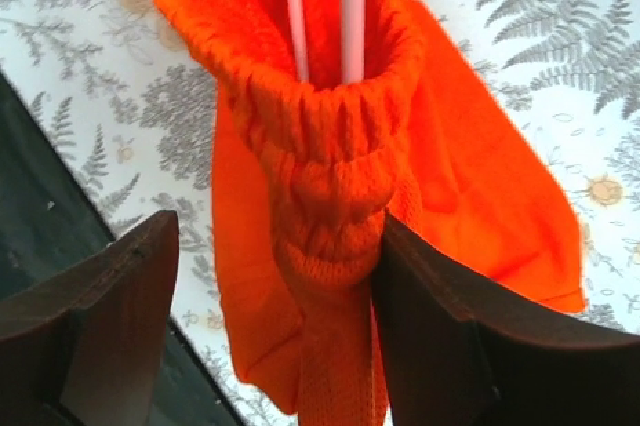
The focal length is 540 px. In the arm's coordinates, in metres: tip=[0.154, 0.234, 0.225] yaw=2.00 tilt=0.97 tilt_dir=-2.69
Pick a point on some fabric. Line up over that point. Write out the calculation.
Fabric: at (320, 156)
Going straight down, the gripper lands at: (287, 212)
Offset right in the picture ≈ 0.012 m
Offset up in the picture ≈ 0.014 m
Picture right, in the arm's axes = (cos(yaw), sin(yaw)) = (cos(2.00), sin(2.00)) = (-0.416, 0.909)
Picture up, in the arm's axes = (-sin(yaw), cos(yaw)) = (-0.909, -0.416)
Move = offset right * picture right + offset up * picture up = 0.012 * (-0.416, 0.909) + 0.014 * (-0.909, -0.416) = (-0.018, 0.005) m
New position = tip + move = (0.154, 0.234) + (-0.018, 0.005) = (0.136, 0.239) m
Distance to move = sqrt((-0.018)^2 + 0.005^2) = 0.019 m
Already lined up (within 0.02 m)? 0.019 < 0.02, so yes
